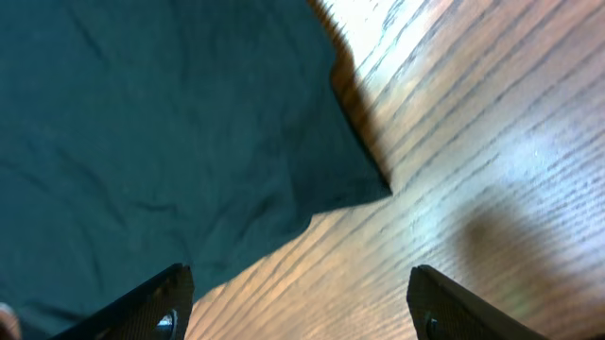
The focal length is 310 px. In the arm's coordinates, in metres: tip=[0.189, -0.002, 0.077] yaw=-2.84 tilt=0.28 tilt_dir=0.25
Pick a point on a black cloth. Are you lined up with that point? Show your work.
Black cloth: pixel (181, 147)
Where the gripper would land: (343, 172)
Offset right in the image ~ -0.104 m
Offset up in the image ~ 0.004 m
Image right, in the arm's axes = (cos(yaw), sin(yaw)) = (cos(-2.84), sin(-2.84)) = (-0.955, -0.297)
Image up, in the arm's axes = (-sin(yaw), cos(yaw)) = (0.297, -0.955)
Move = offset right * image right + offset up * image up = -0.104 * (-0.955, -0.297) + 0.004 * (0.297, -0.955) = (0.101, 0.027) m
Target = tip + move = (0.189, -0.002) + (0.101, 0.027) = (0.290, 0.025) m
Distance to move = sqrt(0.101**2 + 0.027**2) = 0.105 m
Lined up (within 0.02 m)? 0.105 >= 0.02, so no
